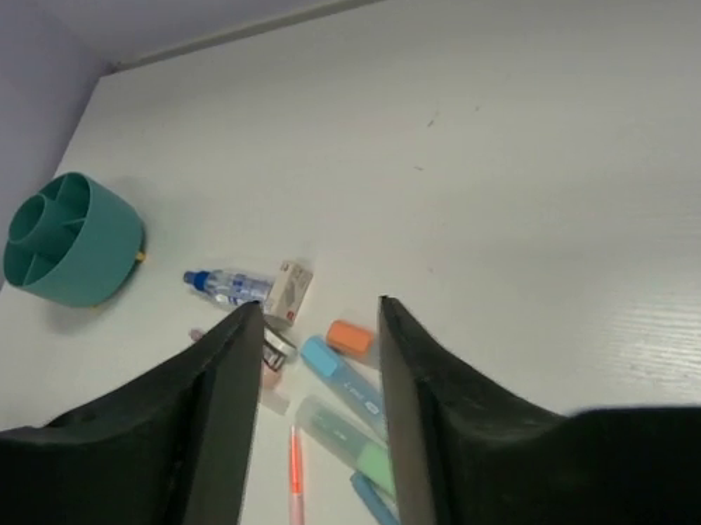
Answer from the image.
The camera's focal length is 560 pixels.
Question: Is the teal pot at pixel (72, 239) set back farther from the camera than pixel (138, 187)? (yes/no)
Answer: No.

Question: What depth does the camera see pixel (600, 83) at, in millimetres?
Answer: 465 millimetres.

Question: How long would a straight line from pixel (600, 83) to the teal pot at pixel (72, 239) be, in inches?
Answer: 22.2 inches.

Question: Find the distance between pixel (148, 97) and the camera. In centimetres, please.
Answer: 82.1 centimetres.

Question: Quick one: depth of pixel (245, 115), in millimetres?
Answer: 684 millimetres.

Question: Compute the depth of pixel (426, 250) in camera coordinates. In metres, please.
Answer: 0.480 metres.

